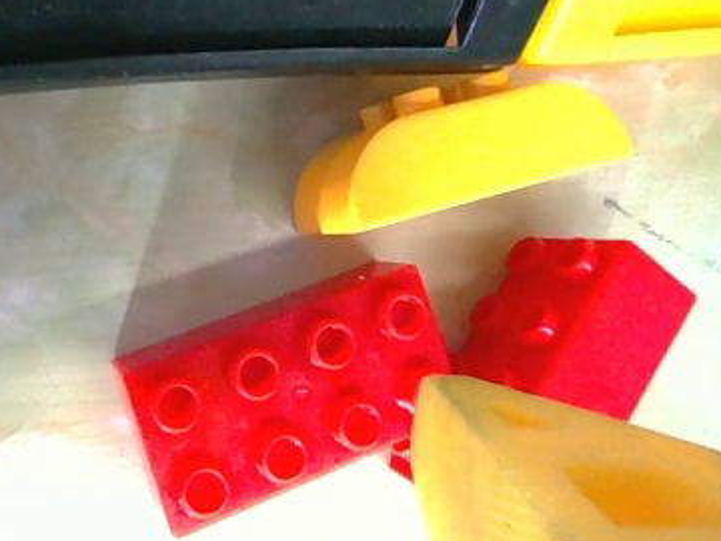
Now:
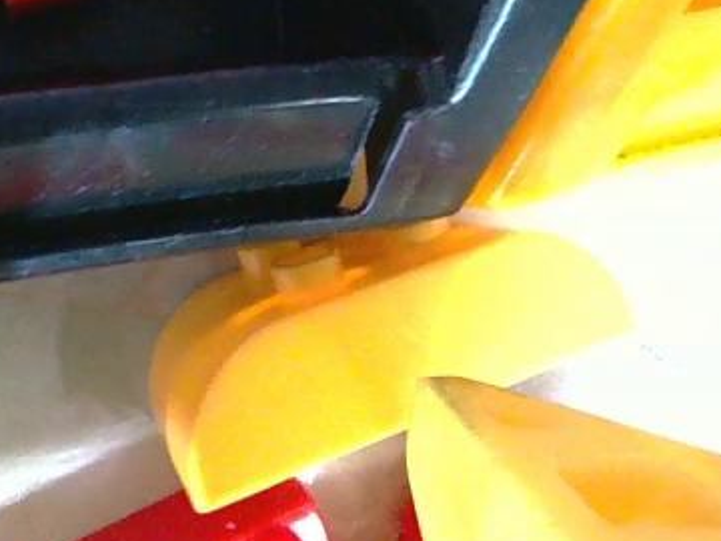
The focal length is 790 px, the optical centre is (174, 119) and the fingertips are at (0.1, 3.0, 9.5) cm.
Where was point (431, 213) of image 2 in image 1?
[502, 55]
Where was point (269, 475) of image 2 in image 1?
[395, 216]
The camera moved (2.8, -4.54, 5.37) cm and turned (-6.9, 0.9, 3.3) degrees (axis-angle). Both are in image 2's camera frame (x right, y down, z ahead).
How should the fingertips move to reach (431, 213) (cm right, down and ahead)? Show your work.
Match in image 1: (502, 55)
Lens distortion: small
Corrected for the turn = (502, 55) rotated by (6.9, -0.9, -3.3) degrees = (486, -60)
Parallax in y = -60 − 213 = -273 px
Pixels from centre = -60 − 119 = -179 px
Depth = (focal length × move down − pixels from centre × move ahead) ÷ parallax = (790 × (-4.54) − (-179) × 5.37) ÷ (-273) = (-3586.6 − (-961.23)) ÷ (-273) = -2625.37 ÷ (-273) = 9.6 cm
Right of the camera = (x − centre x) × depth ÷ focal length = (431 − 174) × 9.6 ÷ 790 = 3.1 cm
Down from the camera = (y − centre y) × depth ÷ focal length = (213 − 119) × 9.6 ÷ 790 = 1.1 cm
From the fingertips = (right, down, depth) − fingertips = (3.1, 1.1, 9.6) − (0.1, 3.0, 9.5) = (3.0, -1.9, 0.1) cm
Would the fingertips close on that exact spot? maybe
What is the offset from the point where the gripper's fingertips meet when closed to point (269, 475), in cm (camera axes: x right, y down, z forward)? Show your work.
Match in image 1: (395, 216)
Lens distortion: small
Corrected for the turn = (395, 216) rotated by (6.9, -0.9, -3.3) degrees = (383, 108)
Parallax in y = 108 − 475 = -367 px
Pixels from centre = 108 − 119 = -11 px
Depth = (focal length × move down − pixels from centre × move ahead) ÷ parallax = (790 × (-4.54) − (-11) × 5.37) ÷ (-367) = (-3586.6 − (-59.07)) ÷ (-367) = -3527.53 ÷ (-367) = 9.6 cm
Right of the camera = (x − centre x) × depth ÷ focal length = (269 − 174) × 9.6 ÷ 790 = 1.2 cm
Down from the camera = (y − centre y) × depth ÷ focal length = (475 − 119) × 9.6 ÷ 790 = 4.3 cm
From the fingertips = (right, down, depth) − fingertips = (1.2, 4.3, 9.6) − (0.1, 3.0, 9.5) = (1.1, 1.3, 0.1) cm
Would the fingertips close on that exact spot? maybe
